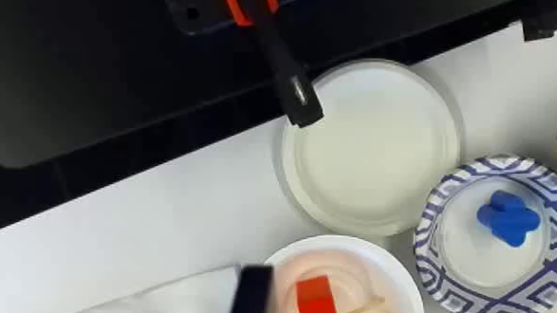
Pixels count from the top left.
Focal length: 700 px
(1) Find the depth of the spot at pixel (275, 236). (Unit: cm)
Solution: 60.9 centimeters.
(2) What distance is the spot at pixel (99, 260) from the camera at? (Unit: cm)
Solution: 61.0 centimeters.
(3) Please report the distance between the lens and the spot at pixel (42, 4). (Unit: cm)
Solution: 45.9 centimeters.
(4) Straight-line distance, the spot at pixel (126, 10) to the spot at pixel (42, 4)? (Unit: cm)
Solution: 5.2 centimeters.
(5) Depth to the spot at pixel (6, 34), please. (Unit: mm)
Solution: 460 millimeters.
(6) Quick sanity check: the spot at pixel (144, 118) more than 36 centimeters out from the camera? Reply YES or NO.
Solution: YES.
